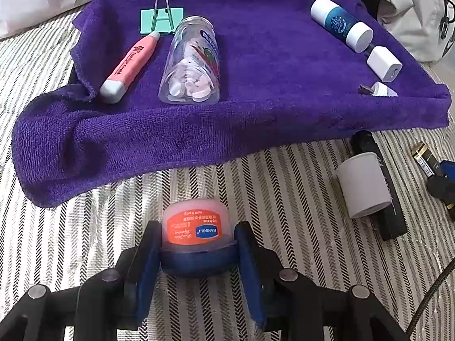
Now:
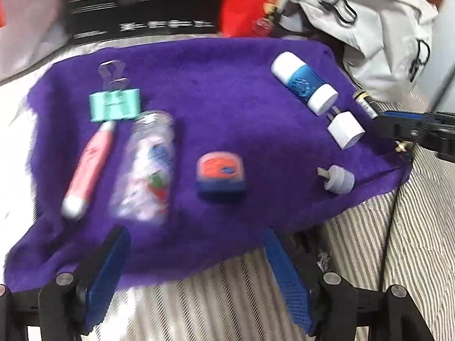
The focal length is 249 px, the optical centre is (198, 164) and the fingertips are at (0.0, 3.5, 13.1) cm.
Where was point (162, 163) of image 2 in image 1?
[210, 46]
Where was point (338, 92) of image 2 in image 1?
[373, 31]
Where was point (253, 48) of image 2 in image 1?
out of view
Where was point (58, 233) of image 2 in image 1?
[92, 97]
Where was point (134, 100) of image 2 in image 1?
[181, 16]
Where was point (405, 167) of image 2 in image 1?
[447, 98]
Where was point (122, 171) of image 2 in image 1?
[167, 59]
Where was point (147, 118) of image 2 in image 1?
[195, 18]
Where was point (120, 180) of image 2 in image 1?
[165, 66]
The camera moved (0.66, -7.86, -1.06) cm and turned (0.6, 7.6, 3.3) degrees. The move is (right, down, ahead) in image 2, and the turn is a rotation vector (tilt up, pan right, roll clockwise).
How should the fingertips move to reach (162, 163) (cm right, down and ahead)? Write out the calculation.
In image 1: (210, 46)
Lens distortion: too large to triangulate
Estimated depth ≈ 16.8 cm
Right of the camera = (x - centre x) · depth / focal length = (162 - 198) · 16.8 / 249 = -2.4 cm
Down from the camera = (y - centre y) · depth / focal length = (163 - 164) · 16.8 / 249 = -0.1 cm
Offset = (right, down, depth) - fingertips = (-2.4, -0.1, 16.8) - (0.0, 3.5, 13.1) = (-2.4, -3.6, 3.7) cm
Is that point where the fingertips would close? no
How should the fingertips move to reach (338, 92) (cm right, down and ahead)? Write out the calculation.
In image 1: (373, 31)
Lens distortion: too large to triangulate
Estimated depth ≈ 26.0 cm
Right of the camera ≈ 17.2 cm
Down from the camera ≈ -8.9 cm
Offset = (right, down, depth) - fingertips = (17.2, -8.9, 26.0) - (0.0, 3.5, 13.1) = (17.2, -12.4, 12.9) cm
Is that point where the fingertips would close? no
